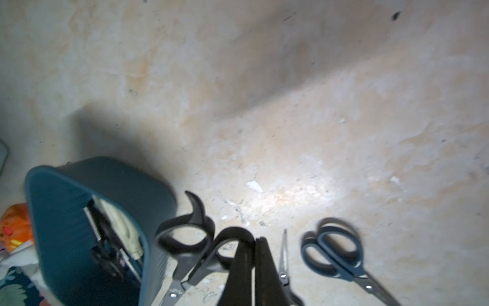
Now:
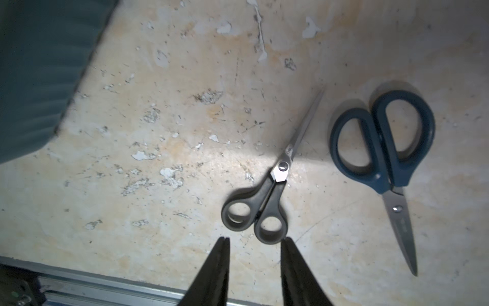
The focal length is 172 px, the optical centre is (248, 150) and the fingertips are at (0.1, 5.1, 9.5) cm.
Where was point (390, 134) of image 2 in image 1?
[334, 250]
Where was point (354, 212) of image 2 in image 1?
[344, 291]
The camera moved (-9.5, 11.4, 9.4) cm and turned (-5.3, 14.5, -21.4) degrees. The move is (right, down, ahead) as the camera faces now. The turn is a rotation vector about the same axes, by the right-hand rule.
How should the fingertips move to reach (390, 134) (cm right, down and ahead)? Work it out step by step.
In image 1: (334, 250)
Lens distortion: small
Without the rotation = (334, 250) rotated by (5.3, -14.5, 21.4) degrees = (249, 239)
Shift in x = 249 - 390 = -141 px
Pixels from centre = 249 - 248 = 1 px
Depth = (focal length * move right - pixels from centre * move ahead) / shift = (172 * (-9.5) - 1 * 9.4) / (-141) = (-1634 - 9.4) / (-141) = -1643.4 / (-141) = 11.7 cm
Right of the camera = (x - centre x) * depth / focal length = (390 - 248) * 11.7 / 172 = 9.7 cm
Down from the camera = (y - centre y) * depth / focal length = (134 - 150) * 11.7 / 172 = -1.1 cm
Offset = (right, down, depth) - fingertips = (9.7, -1.1, 11.7) - (0.1, 5.1, 9.5) = (9.6, -6.2, 2.2) cm
Between the fingers? no
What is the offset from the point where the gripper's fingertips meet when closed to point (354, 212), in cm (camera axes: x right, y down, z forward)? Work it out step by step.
In image 1: (344, 291)
Lens distortion: small
Without the rotation = (344, 291) rotated by (5.3, -14.5, 21.4) degrees = (244, 273)
Shift in x = 244 - 354 = -110 px
Pixels from centre = 244 - 248 = -4 px
Depth = (focal length * move right - pixels from centre * move ahead) / shift = (172 * (-9.5) - (-4) * 9.4) / (-110) = (-1634 - (-37.6)) / (-110) = -1596.4 / (-110) = 14.5 cm
Right of the camera ≈ 9.0 cm
Down from the camera ≈ 4.9 cm
Offset = (right, down, depth) - fingertips = (9.0, 4.9, 14.5) - (0.1, 5.1, 9.5) = (8.9, -0.2, 5.0) cm
Between the fingers? no
